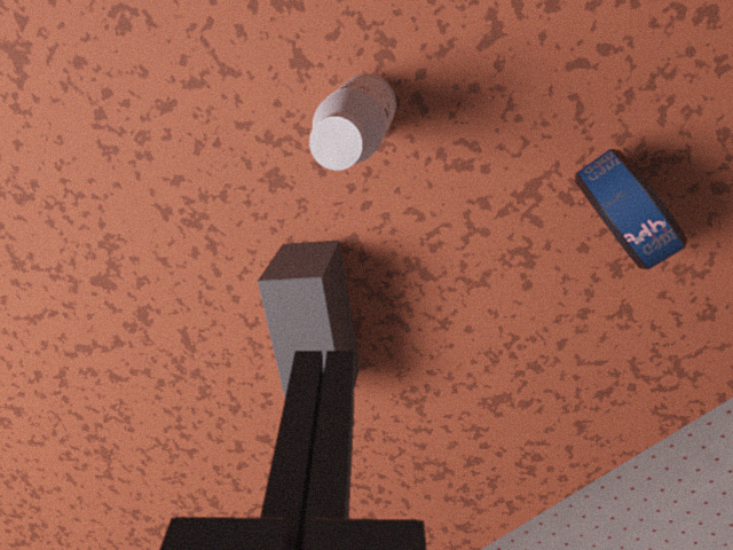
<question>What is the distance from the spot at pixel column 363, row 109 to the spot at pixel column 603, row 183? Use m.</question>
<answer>0.17</answer>
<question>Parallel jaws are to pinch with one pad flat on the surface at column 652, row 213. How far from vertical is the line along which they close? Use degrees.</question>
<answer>11</answer>
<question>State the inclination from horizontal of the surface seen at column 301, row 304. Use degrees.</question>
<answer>0</answer>
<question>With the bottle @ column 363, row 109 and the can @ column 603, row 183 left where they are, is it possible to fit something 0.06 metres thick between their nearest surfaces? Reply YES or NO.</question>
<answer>YES</answer>
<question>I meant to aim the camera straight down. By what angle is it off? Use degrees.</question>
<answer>27</answer>
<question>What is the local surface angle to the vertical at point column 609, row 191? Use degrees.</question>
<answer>43</answer>
